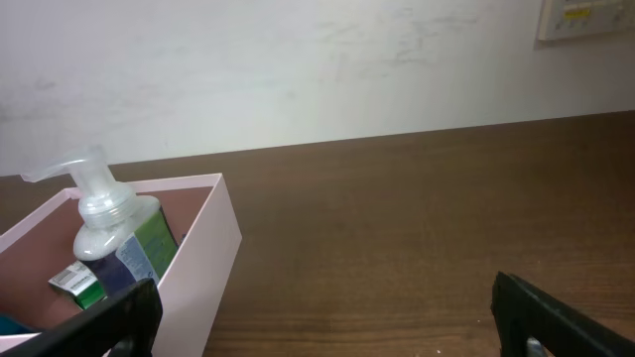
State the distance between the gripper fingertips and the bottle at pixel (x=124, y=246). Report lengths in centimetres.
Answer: 22 centimetres.
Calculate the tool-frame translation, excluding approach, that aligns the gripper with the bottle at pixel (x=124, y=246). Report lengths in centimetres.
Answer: 15 centimetres left, 9 centimetres down.
